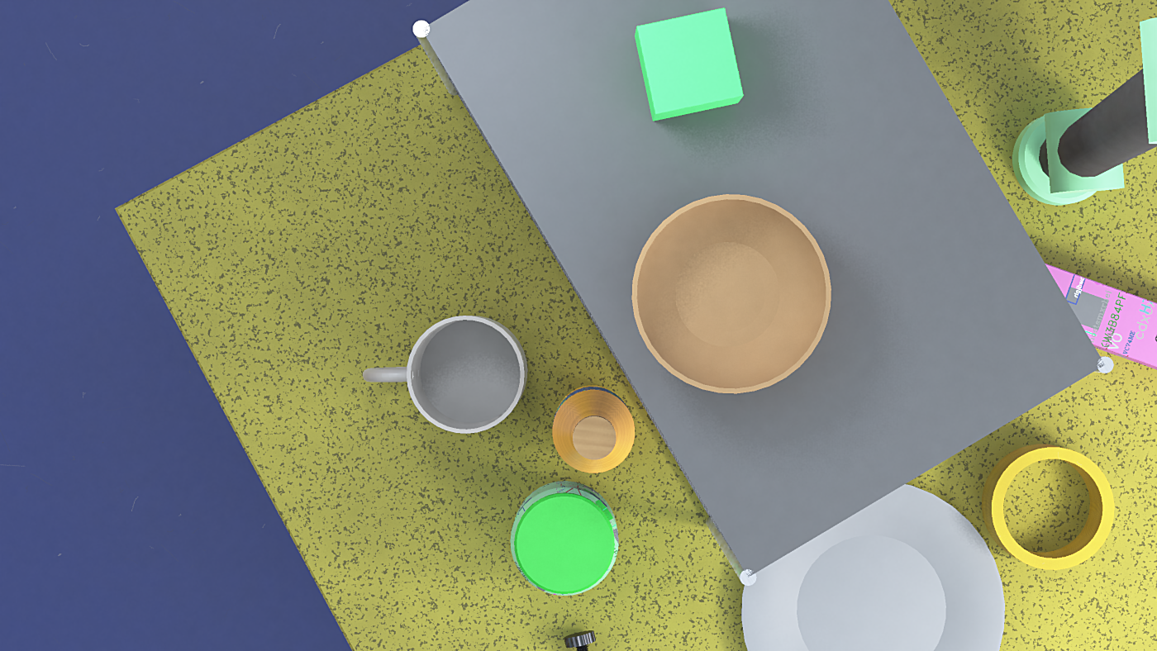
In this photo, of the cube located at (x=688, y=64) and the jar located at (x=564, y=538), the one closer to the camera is the cube.
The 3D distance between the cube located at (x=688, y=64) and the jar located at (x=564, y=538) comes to 0.49 m.
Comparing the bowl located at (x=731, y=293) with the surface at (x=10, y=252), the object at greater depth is the surface at (x=10, y=252).
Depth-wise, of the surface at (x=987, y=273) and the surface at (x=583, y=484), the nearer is the surface at (x=987, y=273).
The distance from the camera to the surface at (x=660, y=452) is 1.96 m.
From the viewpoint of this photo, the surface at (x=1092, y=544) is 1.91 m away.
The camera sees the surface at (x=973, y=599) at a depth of 1.95 m.
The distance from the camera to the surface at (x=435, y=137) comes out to 1.96 m.
